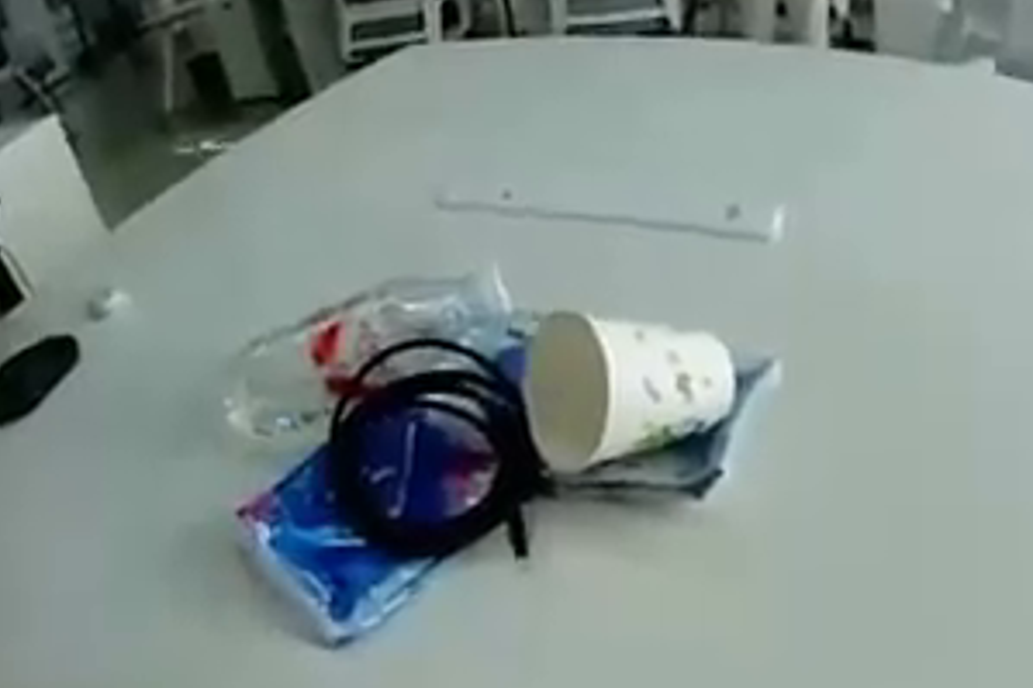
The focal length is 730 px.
How big is the paper cup along its longest side? Round it.

It's about 10 cm long.

Give me the width of the paper cup, please. Round it.

My estimate is 6 cm.

Which is the more faraway one, the black mouse or the paper cup?

It's the black mouse.

